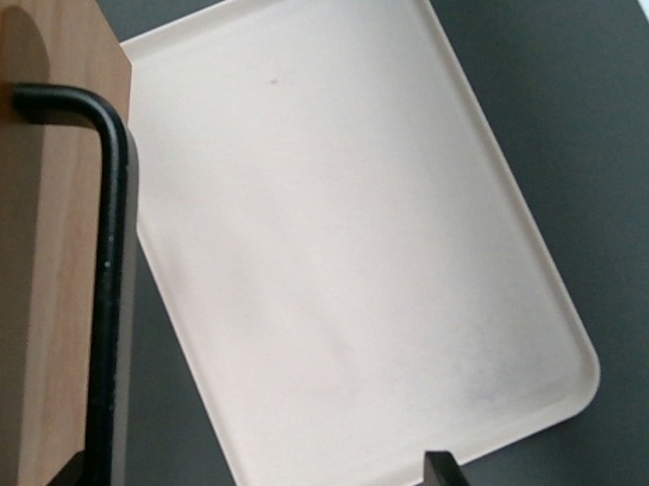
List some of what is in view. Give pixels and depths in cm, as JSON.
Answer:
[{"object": "handle", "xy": [109, 331], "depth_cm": 12.5}]

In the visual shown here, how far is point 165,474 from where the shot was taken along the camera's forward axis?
1.237 ft

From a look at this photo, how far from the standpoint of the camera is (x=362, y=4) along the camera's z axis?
0.44 metres

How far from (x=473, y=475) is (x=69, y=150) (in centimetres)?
34.9

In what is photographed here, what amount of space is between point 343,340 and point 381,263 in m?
0.06

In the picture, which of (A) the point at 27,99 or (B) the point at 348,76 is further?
(B) the point at 348,76

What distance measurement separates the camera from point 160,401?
0.38 metres

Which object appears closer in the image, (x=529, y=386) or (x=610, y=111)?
(x=529, y=386)

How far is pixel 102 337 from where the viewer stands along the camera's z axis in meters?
0.12

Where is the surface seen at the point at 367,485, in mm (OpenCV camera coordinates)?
(31, 176, 381)

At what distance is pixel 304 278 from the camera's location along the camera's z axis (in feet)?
1.32

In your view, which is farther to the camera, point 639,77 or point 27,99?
point 639,77

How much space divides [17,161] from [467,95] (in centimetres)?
35.4

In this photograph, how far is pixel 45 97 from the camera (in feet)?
0.45

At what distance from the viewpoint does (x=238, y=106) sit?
0.42m

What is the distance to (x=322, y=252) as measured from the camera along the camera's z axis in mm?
406

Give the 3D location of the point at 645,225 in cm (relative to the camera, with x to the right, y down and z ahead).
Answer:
(24.3, -1.3, 42.2)

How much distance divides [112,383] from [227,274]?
277mm
